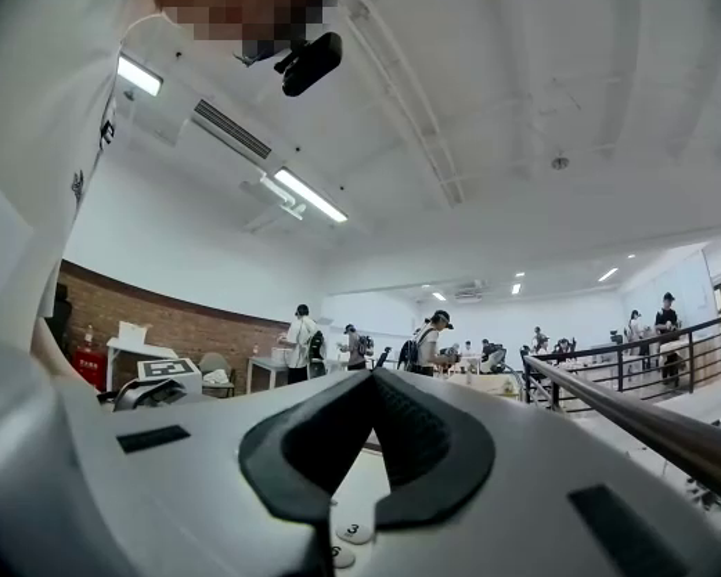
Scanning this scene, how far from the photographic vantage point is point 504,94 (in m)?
1.352

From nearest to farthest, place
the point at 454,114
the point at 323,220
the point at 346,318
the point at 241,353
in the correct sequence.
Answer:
the point at 454,114, the point at 241,353, the point at 323,220, the point at 346,318

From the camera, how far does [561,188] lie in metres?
2.042

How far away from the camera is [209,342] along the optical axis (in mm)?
2746

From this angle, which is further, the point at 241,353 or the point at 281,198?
the point at 241,353

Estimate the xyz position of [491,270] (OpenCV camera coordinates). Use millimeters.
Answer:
(1864, -232, 2631)

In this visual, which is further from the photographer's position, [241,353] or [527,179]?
[241,353]

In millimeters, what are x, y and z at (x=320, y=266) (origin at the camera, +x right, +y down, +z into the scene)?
(-867, -471, 4439)

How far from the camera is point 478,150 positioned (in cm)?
210.3

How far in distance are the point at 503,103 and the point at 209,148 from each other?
3.604m

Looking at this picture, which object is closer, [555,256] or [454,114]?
[454,114]

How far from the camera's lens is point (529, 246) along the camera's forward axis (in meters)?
2.345

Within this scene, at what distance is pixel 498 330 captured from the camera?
19.396ft

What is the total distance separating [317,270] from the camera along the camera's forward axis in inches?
172.48

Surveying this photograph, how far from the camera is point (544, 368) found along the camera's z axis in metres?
1.176

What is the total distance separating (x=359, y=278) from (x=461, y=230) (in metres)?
2.024

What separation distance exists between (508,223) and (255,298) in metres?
4.157

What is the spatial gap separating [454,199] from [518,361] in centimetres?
559.1

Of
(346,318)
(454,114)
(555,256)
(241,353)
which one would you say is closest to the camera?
(454,114)

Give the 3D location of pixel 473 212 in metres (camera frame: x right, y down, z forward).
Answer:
(1.771, -1.174, 2.851)

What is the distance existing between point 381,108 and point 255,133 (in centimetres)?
153.3

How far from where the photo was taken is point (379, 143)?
7.193 ft

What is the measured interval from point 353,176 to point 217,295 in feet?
8.869
